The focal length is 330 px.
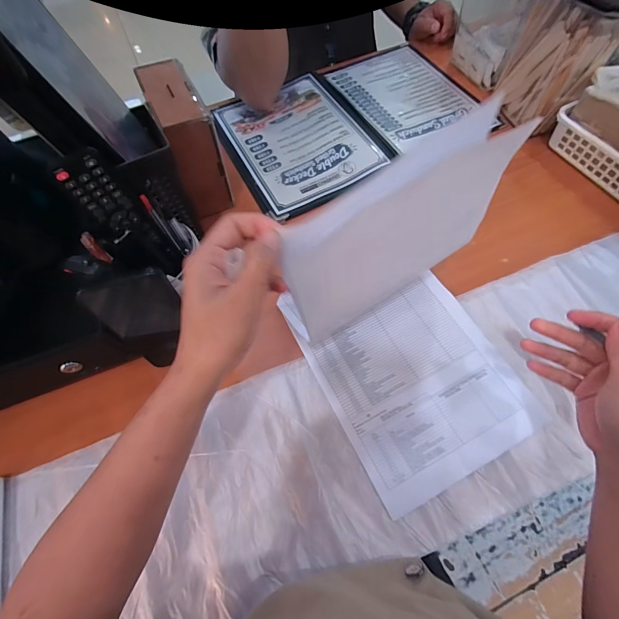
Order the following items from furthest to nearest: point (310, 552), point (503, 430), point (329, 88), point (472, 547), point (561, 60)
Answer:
point (472, 547) > point (329, 88) > point (561, 60) > point (503, 430) > point (310, 552)

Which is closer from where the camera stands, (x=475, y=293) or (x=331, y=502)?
(x=331, y=502)

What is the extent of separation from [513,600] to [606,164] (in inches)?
47.98

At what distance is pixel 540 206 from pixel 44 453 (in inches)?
30.07

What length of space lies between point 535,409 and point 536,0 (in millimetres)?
588

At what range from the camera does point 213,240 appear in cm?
21.2

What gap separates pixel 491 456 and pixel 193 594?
33.5 centimetres

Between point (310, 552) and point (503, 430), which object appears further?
point (503, 430)

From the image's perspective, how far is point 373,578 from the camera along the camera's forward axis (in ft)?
0.93

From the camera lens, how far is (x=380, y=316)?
438 mm

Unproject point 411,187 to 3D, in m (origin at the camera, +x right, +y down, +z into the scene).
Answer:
(0.071, -0.085, 0.229)

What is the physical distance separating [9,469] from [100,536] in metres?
0.29

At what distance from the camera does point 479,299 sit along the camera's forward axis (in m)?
0.44

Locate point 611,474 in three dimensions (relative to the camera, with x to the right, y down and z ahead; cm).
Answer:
(24.0, 13.1, 26.1)

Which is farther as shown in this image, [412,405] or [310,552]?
[412,405]

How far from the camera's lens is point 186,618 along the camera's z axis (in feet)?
1.03

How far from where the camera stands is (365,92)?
2.149 ft

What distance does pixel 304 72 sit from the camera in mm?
688

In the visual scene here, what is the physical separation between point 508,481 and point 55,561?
392 millimetres

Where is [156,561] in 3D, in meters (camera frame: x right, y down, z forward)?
(-0.154, 0.254, 0.332)

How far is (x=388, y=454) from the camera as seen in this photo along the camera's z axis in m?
0.37

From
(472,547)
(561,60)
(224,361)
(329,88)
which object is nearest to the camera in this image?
(224,361)

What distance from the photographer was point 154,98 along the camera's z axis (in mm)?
423
